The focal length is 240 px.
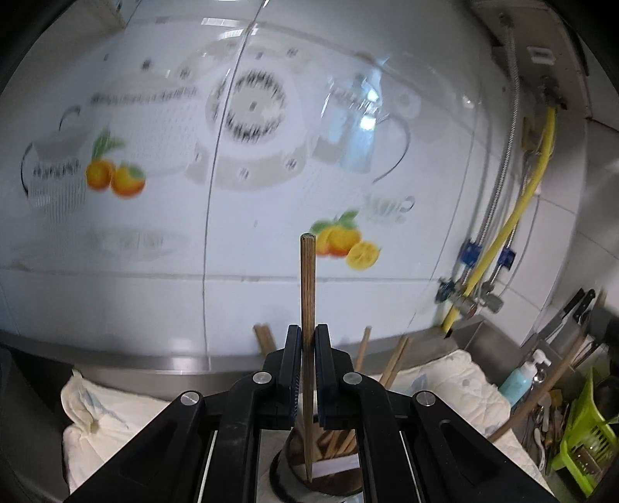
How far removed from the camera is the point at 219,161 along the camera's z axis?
174 mm

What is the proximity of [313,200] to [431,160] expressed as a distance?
16.8 centimetres

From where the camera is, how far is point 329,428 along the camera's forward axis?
0.07m

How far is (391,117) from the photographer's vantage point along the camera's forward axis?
20.7 cm

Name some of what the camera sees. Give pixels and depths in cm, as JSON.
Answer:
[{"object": "dark utensil cup", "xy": [291, 473], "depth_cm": 16.3}, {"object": "upright chopstick", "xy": [308, 310], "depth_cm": 12.6}]

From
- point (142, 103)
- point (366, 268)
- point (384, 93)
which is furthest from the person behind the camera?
point (366, 268)

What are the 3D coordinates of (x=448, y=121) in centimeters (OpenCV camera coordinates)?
(18.4, -19.5, 23.2)

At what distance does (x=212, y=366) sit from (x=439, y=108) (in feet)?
1.39

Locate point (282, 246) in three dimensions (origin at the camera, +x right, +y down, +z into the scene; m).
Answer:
(-0.027, -0.021, 0.233)

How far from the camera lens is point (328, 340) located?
108 millimetres

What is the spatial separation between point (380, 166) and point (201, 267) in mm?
209

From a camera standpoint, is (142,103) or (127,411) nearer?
(142,103)

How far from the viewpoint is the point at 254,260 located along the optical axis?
0.23 metres

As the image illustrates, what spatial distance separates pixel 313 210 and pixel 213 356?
20.6 centimetres

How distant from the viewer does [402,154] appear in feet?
0.77

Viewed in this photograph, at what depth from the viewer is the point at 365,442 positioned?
0.175ft

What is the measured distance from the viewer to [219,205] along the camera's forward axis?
191 mm

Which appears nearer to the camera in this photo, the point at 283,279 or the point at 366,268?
the point at 283,279
